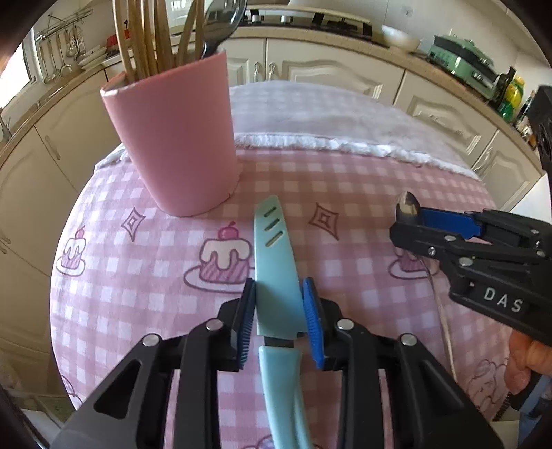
> What distance is pixel (159, 163) from the camera at?
The distance from the camera to pixel (159, 163) comes out to 10.8 centimetres.
> How far would I have to move to get from pixel (418, 129) to pixel (447, 252) in a straight line?
The vector from pixel (418, 129) to pixel (447, 252) has a length of 27.7 centimetres.
> Checking: how far is pixel (283, 135) from my camera right now?
In camera coordinates, pixel (283, 135) has a depth of 20.7 centimetres.
